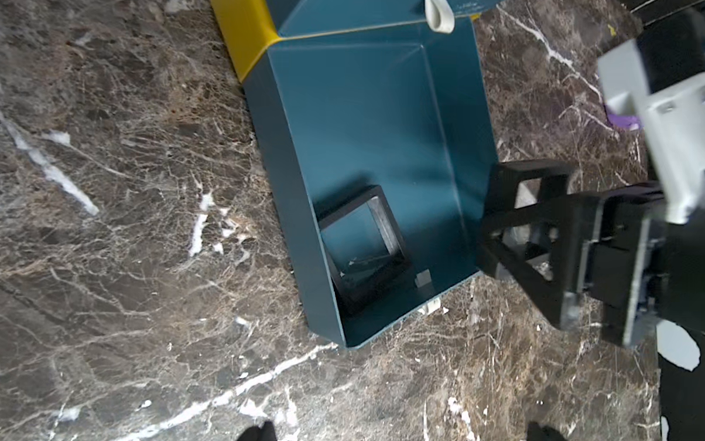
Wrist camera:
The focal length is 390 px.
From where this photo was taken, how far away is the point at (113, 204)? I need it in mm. 252 millimetres.
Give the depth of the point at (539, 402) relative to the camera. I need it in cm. 42.2 centimetres.
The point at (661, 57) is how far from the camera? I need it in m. 0.162 metres.
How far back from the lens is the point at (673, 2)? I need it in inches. 23.8 inches.
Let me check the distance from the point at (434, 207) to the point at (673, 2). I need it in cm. 63.2 centimetres.
